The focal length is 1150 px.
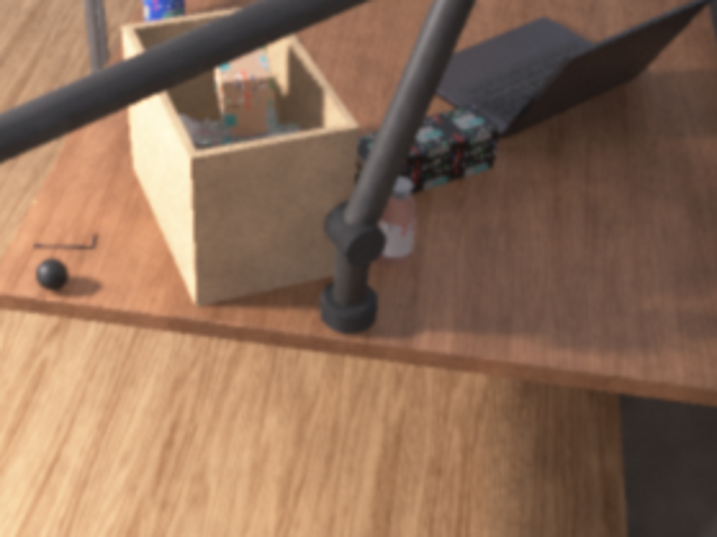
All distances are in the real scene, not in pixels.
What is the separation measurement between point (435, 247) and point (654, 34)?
1.587 ft

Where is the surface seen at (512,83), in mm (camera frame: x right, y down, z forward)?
(239, -287, 1809)

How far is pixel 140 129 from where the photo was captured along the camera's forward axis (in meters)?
1.497

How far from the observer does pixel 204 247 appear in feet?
4.407

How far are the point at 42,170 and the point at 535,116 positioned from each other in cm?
152.6

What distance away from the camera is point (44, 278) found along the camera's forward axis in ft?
4.510

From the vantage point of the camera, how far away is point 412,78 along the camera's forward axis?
120.1cm

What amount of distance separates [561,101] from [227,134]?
1.883 feet

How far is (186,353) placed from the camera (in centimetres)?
238.2

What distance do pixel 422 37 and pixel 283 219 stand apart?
11.62 inches

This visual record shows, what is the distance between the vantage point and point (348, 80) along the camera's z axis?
180.8cm

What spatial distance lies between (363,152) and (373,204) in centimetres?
28.6

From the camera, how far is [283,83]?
151.3cm

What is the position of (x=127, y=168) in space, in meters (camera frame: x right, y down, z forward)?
(-0.323, -0.140, 1.600)

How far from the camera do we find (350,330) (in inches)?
53.87

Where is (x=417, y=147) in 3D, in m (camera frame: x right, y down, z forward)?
(0.079, -0.163, 1.563)

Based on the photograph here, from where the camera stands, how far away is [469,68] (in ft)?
6.024
